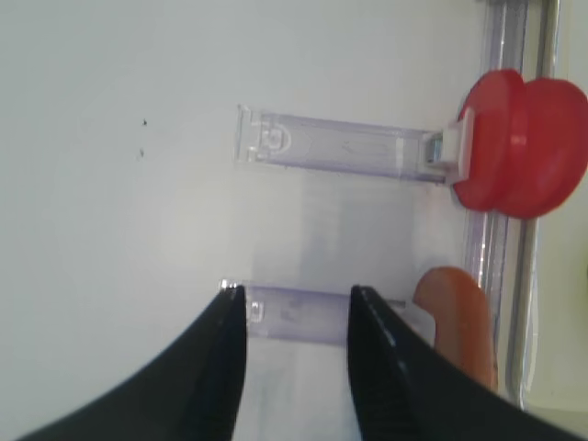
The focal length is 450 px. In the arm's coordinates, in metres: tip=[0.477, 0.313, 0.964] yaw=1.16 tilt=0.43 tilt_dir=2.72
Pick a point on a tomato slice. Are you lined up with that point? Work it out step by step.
Tomato slice: at (497, 101)
Where the gripper would land: (292, 257)
Error right in the image ≈ 0.110 m
Error up in the image ≈ 0.087 m
Image right, in the arm's axes = (cos(yaw), sin(yaw)) = (cos(1.16), sin(1.16)) = (0.399, 0.917)
Image up, in the arm's axes = (-sin(yaw), cos(yaw)) = (-0.917, 0.399)
Move = error right · image right + error up · image up = 0.110 · (0.399, 0.917) + 0.087 · (-0.917, 0.399) = (-0.036, 0.136) m
Goal = tip + move = (0.477, 0.313) + (-0.036, 0.136) = (0.441, 0.449) m
Length of the move = √((-0.036)² + 0.136²) = 0.141 m
Lined up (within 0.02 m)? 0.141 ≥ 0.02, so no
